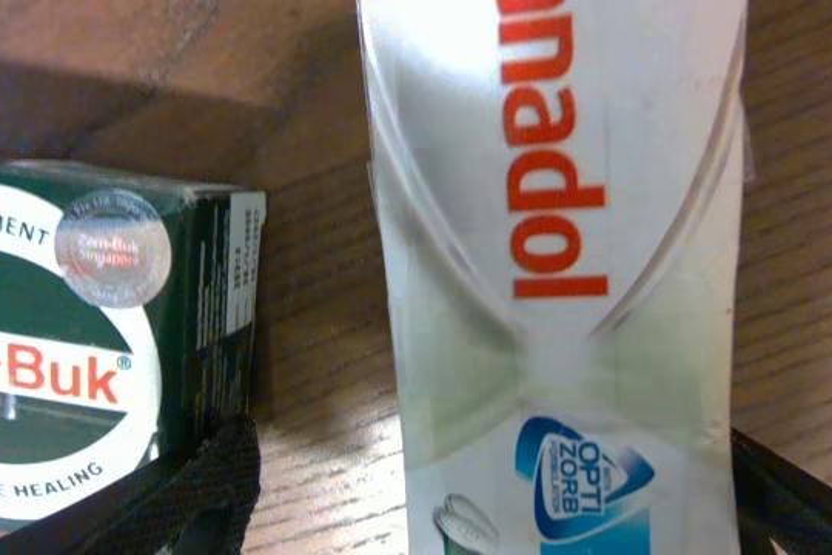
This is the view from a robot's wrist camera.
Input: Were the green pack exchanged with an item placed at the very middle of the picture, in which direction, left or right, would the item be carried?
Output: left
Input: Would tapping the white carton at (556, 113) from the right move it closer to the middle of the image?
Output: yes
